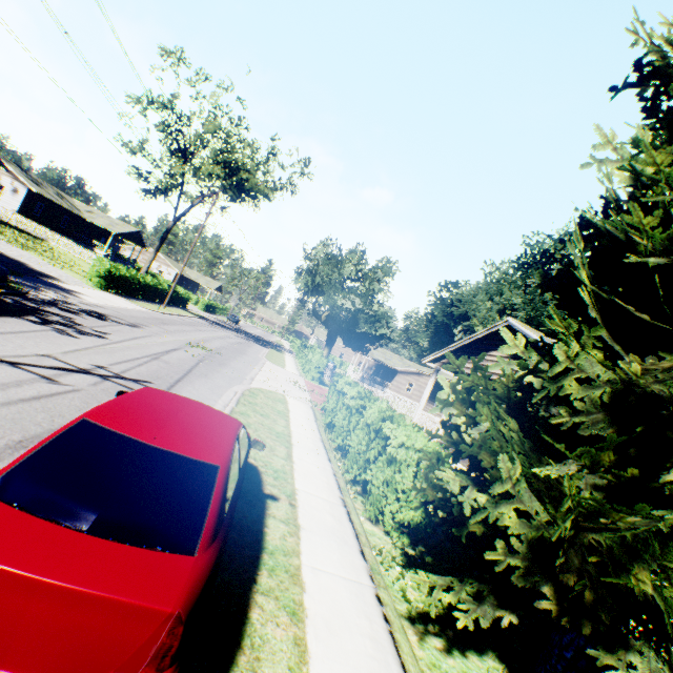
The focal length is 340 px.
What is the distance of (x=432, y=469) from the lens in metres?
4.63

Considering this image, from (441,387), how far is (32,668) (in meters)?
26.2

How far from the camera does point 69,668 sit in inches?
74.8

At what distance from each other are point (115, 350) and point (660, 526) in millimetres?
13008

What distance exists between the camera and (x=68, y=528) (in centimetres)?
220

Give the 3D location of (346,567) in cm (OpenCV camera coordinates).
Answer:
(15, 345, 503)

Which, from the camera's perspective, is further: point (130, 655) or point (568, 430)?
point (568, 430)

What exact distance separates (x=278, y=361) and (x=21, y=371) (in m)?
23.5

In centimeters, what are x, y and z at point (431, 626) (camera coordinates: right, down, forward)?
(134, 409, 475)

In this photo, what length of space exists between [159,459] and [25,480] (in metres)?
0.84

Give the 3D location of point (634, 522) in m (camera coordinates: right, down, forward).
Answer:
(2.71, 1.69, 3.06)

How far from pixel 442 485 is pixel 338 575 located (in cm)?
196

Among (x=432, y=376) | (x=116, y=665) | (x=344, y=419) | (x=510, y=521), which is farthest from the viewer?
(x=432, y=376)

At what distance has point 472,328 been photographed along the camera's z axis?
5672 centimetres

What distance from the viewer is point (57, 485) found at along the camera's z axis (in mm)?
2393

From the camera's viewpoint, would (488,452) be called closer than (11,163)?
Yes

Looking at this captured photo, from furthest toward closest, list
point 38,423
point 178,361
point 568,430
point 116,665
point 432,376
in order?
point 432,376, point 178,361, point 38,423, point 568,430, point 116,665

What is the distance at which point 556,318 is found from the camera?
4.01 metres

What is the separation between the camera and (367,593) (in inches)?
183

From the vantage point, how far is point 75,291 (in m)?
18.6

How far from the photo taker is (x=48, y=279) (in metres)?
19.1

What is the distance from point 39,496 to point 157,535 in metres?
0.82

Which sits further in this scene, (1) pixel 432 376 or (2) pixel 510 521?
(1) pixel 432 376
